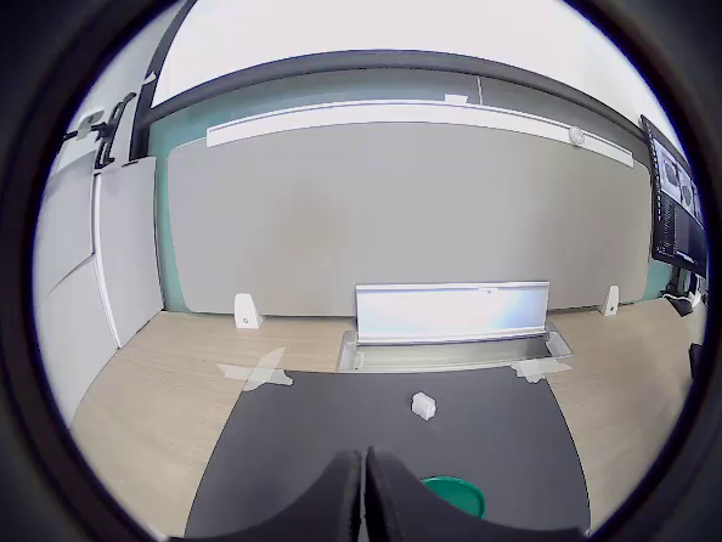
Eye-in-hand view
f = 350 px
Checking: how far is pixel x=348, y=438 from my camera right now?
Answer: 12.5 inches
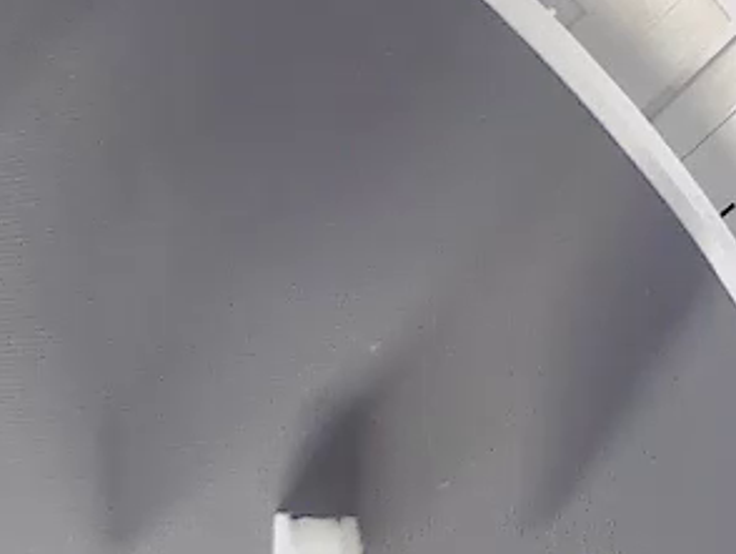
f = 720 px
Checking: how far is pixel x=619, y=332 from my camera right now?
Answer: 4.0 inches
